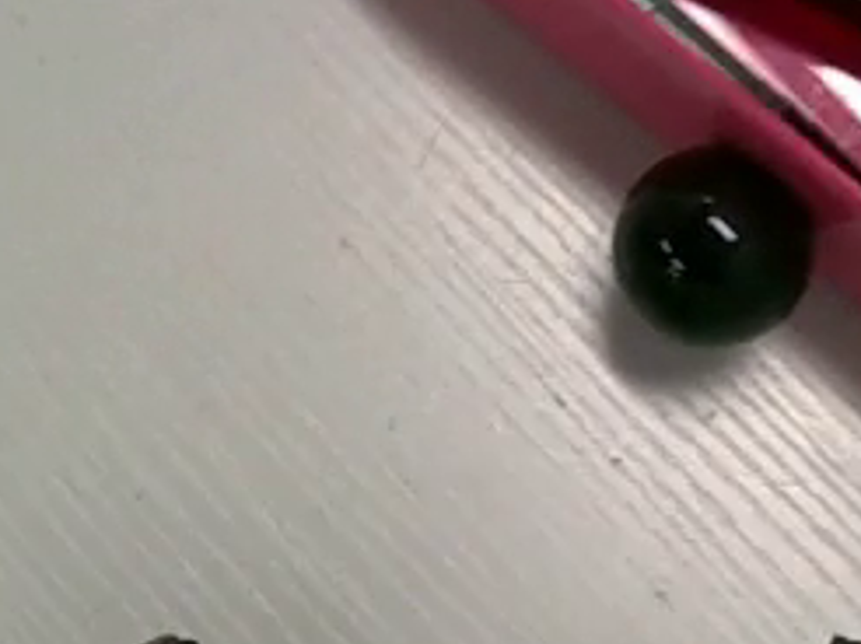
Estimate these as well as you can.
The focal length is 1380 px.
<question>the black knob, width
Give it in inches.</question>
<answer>1</answer>
